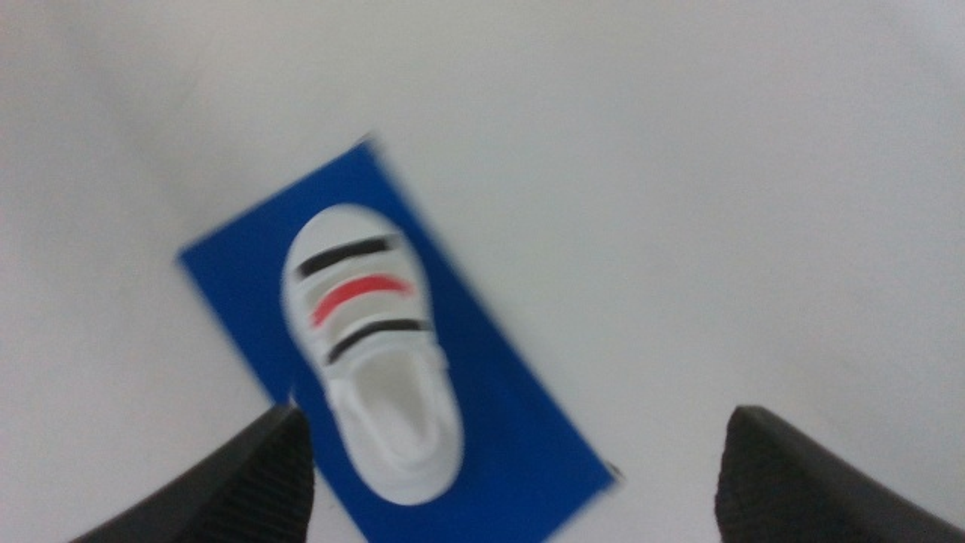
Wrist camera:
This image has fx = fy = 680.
Q1. Gripper needs to go left or right to reach the shoe at (x=370, y=355)?
A1. Left.

